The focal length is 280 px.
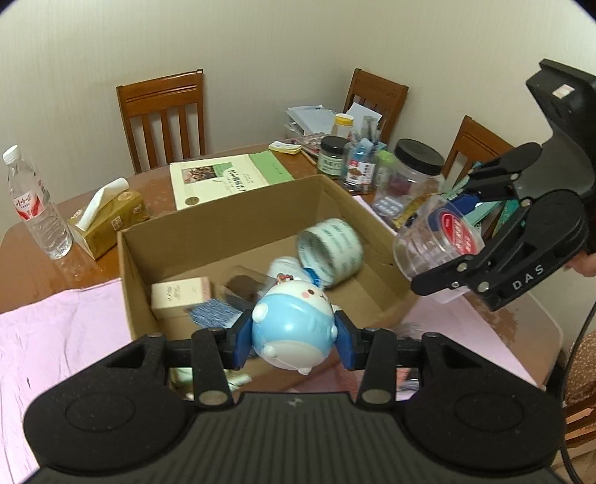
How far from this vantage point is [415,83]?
41.16 inches

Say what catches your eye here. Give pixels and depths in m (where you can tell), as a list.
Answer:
- tape roll (330, 250): 0.329 m
- open cardboard box (238, 220): 0.372 m
- water bottle (34, 205)
- pink cloth (63, 335): 0.275 m

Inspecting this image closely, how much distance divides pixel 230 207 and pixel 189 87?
1006 mm

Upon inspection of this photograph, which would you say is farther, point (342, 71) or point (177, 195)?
point (342, 71)

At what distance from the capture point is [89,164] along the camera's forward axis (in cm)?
98.8

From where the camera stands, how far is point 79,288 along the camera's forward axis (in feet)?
1.11

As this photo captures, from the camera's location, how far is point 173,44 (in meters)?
0.85

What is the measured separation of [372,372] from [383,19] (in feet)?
5.24

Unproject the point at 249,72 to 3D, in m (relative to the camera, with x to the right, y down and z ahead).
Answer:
(-0.221, -0.851, 1.119)

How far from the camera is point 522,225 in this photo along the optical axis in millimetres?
132

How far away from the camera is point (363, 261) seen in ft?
1.25

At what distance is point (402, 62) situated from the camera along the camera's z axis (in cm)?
105.1

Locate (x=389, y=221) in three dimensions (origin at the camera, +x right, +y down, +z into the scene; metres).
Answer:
(0.174, -0.055, 0.493)

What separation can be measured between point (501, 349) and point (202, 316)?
430mm

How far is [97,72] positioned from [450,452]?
4.442ft

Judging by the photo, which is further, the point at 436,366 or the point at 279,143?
the point at 279,143

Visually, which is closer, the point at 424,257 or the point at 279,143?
the point at 424,257

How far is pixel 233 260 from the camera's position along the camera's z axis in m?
0.41
